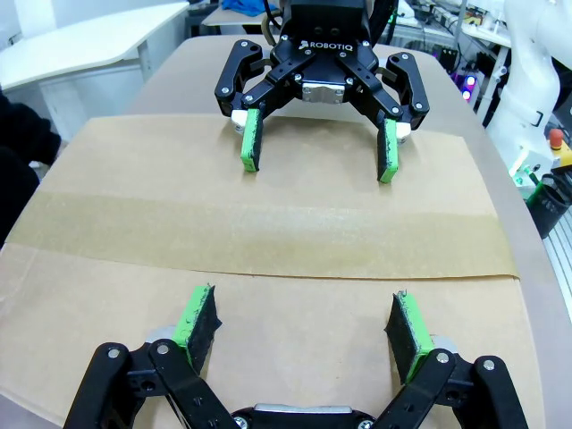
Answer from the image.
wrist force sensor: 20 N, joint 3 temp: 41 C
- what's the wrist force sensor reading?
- The wrist force sensor reads 20 N.
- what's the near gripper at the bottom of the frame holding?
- Nothing, it's empty.
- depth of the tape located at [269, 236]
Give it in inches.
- 7.0 in
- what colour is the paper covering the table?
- The paper is light brown.
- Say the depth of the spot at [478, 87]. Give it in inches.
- 64.5 in
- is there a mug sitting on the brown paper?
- No, there's no mug on the brown paper.
